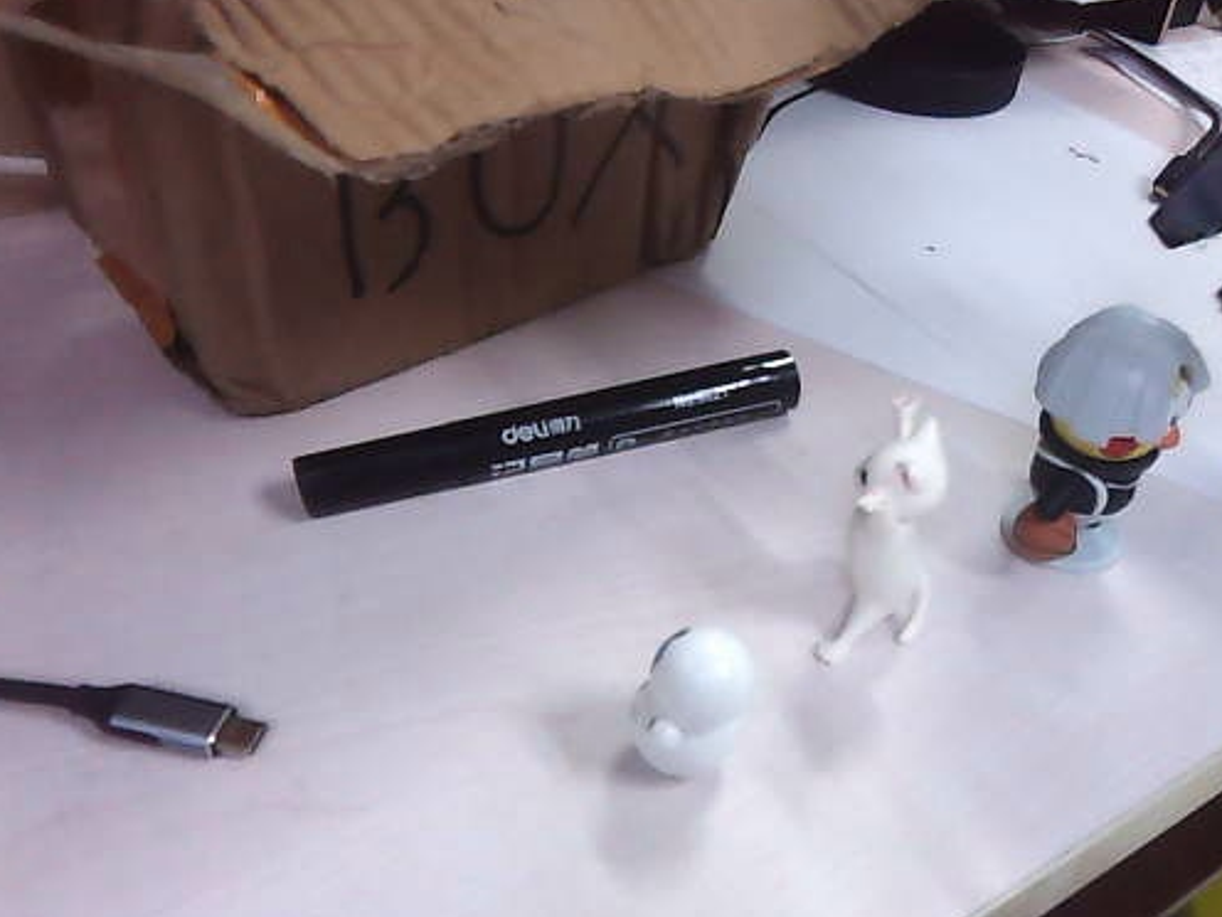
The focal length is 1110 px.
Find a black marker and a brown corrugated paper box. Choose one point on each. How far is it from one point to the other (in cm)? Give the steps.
Black marker: at (666, 407), depth ≈ 31.0 cm
Brown corrugated paper box: at (420, 136), depth ≈ 19.1 cm
Offset across the image ≈ 4.3 cm
Depth offset = 31.0 − 19.1 = 11.9 cm
Total distance = √(offset across the image² + depth offset²) = √(4.3² + 11.9²) = 12.7 cm
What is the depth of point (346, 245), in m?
0.279
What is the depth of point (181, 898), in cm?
20.4
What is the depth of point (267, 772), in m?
0.225
